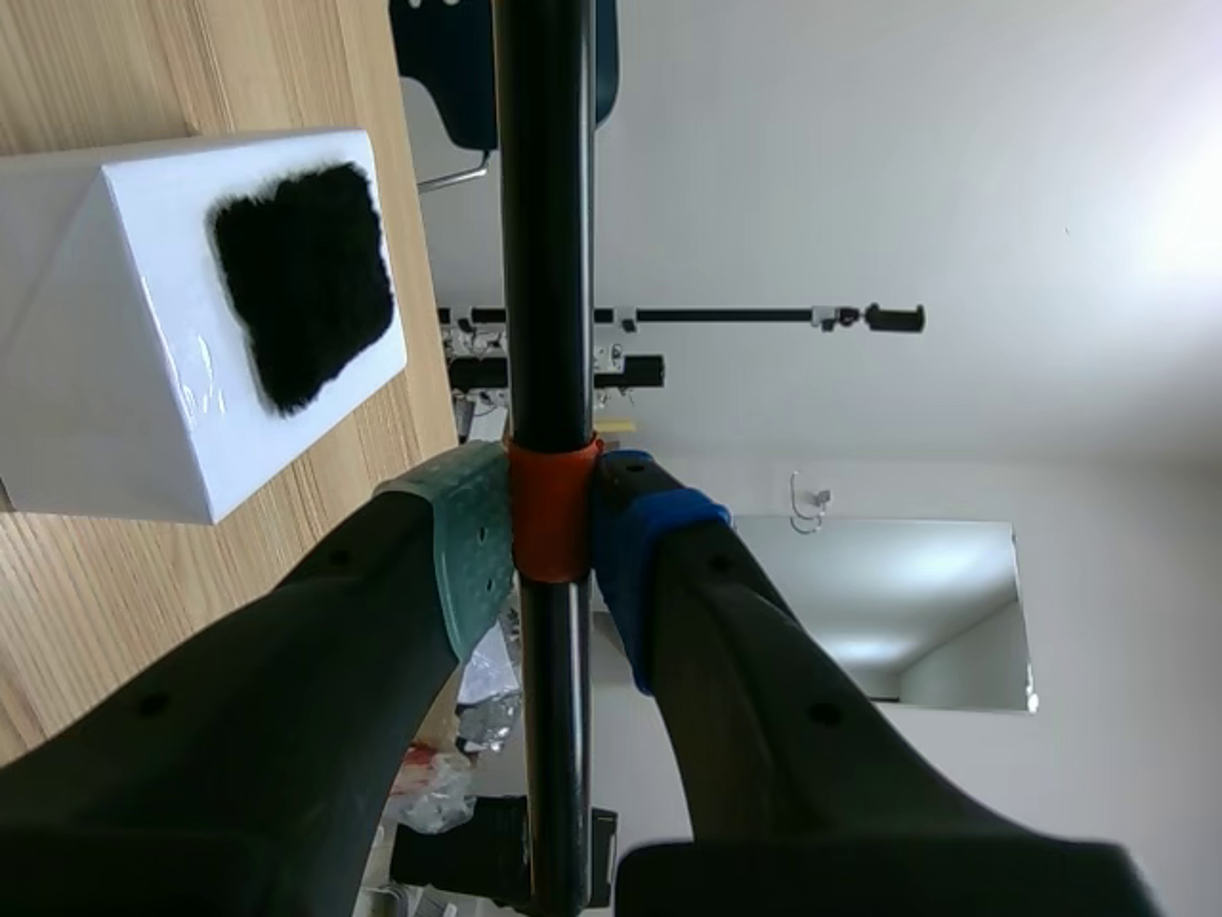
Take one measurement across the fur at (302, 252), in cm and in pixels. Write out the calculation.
Actual span ≈ 7.2 cm
Edges: (278, 181), (343, 369)
Span in pixels = √((343 − 278)² + (369 − 181)²) = 199 px
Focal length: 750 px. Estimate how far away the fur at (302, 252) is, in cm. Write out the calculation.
Distance from the camera = focal length × actual span / span in pixels = 750 × 7.2 / 199 = 27.1 cm
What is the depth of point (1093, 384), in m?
2.052
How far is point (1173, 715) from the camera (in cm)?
212.3
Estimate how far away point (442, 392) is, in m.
0.631
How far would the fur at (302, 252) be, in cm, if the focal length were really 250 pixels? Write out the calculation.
Distance from the camera = focal length × actual span / span in pixels = 250 × 7.2 / 199 = 9.0 cm
